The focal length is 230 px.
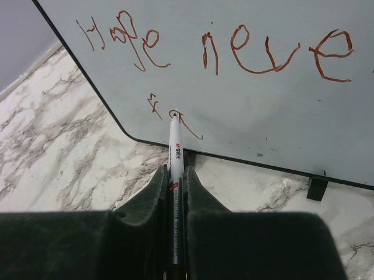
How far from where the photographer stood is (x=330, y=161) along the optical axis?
0.605ft

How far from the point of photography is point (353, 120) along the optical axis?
0.14m

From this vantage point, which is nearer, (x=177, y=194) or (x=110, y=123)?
(x=177, y=194)

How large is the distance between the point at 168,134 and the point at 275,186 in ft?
0.42

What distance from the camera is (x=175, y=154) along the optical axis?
0.492 ft

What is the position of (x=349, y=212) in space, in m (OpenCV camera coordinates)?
(0.151, 0.067, 0.213)

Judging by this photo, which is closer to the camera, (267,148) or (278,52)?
(278,52)

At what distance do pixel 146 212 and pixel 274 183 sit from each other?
20.2cm

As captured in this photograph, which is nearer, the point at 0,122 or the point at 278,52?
the point at 278,52

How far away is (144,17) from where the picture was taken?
0.477ft

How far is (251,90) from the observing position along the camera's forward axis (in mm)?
159

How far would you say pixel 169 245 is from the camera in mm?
94

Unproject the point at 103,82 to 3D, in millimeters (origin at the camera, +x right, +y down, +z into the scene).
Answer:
(-84, -58, 224)

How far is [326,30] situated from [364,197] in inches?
6.94

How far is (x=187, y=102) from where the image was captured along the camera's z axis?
19.6cm

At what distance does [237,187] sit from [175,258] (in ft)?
0.60

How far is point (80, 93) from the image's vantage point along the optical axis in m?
0.42
